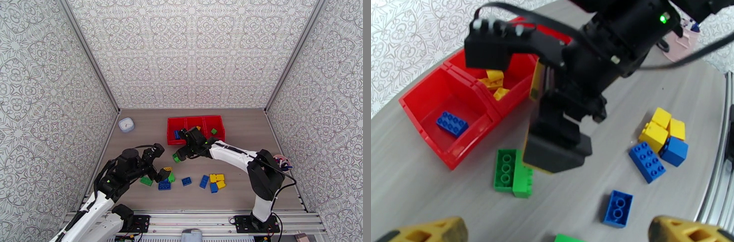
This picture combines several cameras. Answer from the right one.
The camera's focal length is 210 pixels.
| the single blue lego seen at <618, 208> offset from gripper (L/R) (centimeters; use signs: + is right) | 9.0 |
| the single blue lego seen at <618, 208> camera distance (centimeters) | 26.9 |
